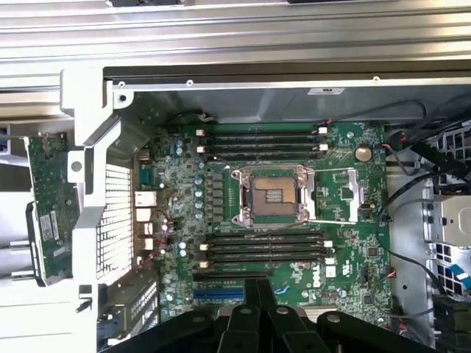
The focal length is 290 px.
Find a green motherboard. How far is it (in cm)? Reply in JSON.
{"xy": [277, 201], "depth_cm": 35.9}
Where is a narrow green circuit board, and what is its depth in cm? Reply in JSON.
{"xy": [53, 216], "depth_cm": 31.0}
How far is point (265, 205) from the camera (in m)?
0.358
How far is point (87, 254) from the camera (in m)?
0.205
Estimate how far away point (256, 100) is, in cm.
27.6
